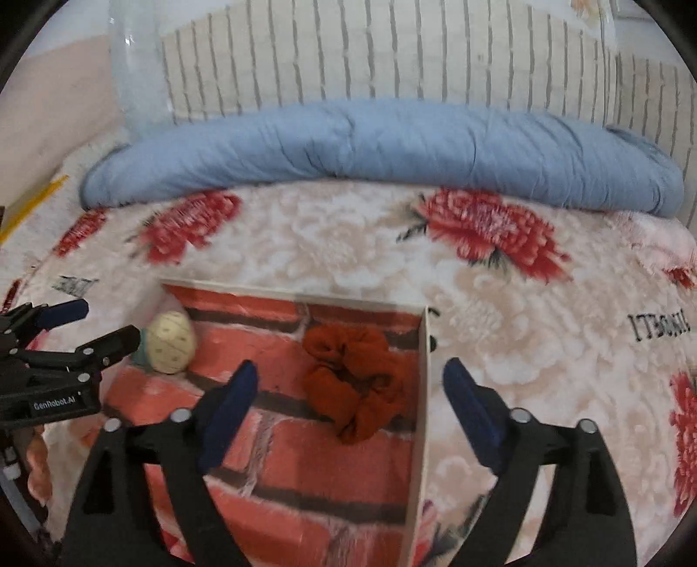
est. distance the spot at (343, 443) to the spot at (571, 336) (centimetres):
26.8
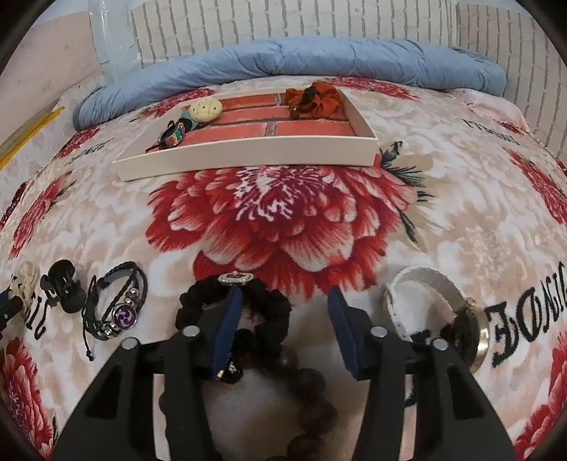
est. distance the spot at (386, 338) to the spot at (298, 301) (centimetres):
7.1
